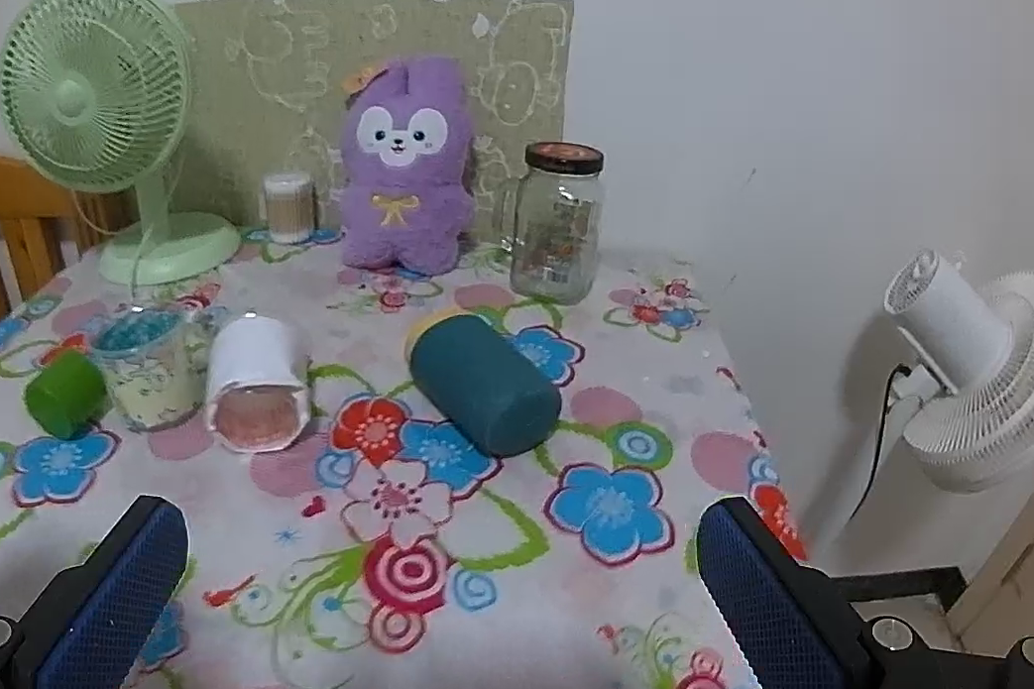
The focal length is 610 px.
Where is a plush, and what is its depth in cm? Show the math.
Position in the image: (405, 132)
Edges: (345, 165), (466, 165)
Size in pixels = 466 - 345 = 121 px
Actual size ≈ 12.3 cm
Distance from the camera = focal length * actual size / size in pixels = 610 * 12.3 / 121 = 62.0 cm
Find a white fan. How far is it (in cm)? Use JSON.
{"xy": [968, 337], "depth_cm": 48.0}
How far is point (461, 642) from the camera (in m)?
0.272
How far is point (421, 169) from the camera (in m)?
0.584
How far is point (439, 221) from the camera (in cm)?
60.0
